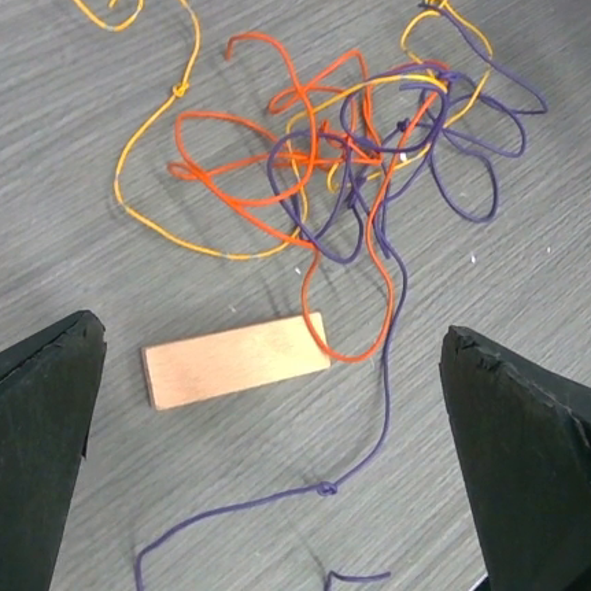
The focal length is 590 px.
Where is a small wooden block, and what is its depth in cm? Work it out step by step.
Position in the image: (211, 365)
Endpoints: (147, 380), (316, 344)
Span in the image = √((316 − 147)² + (380 − 344)²) = 173 px
True span ≈ 7.1 cm
Depth = focal length × true span ÷ span in the image = 590 × 7.1 ÷ 173 = 24.2 cm
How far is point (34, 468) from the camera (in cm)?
10.8
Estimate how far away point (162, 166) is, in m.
0.252
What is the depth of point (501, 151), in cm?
31.3
